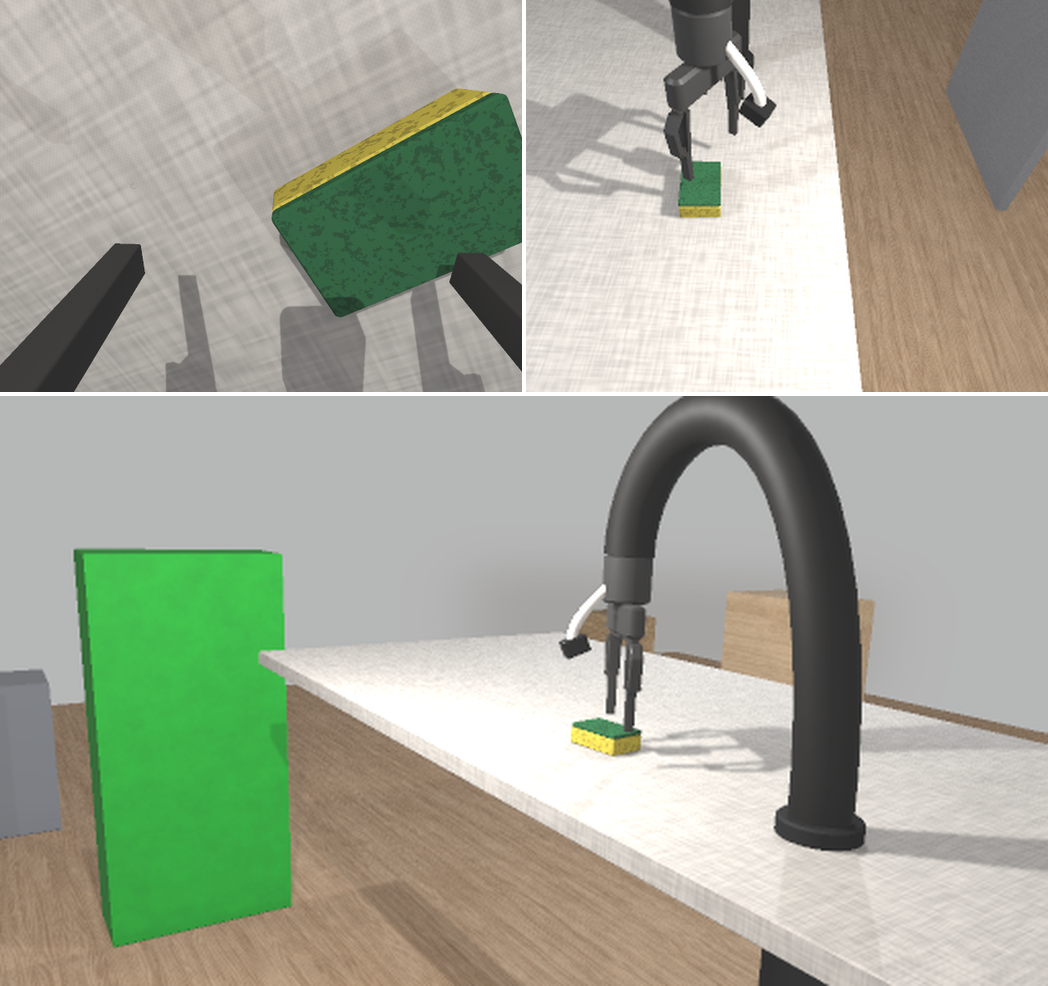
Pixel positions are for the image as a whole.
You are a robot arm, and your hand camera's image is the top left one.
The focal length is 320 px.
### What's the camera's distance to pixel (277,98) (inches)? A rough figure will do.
5 in

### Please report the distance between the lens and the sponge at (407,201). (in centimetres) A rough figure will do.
11 cm

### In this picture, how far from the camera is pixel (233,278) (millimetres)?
167 mm

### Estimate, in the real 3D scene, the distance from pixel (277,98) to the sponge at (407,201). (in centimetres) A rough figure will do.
6 cm

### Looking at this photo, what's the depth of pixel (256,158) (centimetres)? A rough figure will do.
14 cm

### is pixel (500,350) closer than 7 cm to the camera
nope

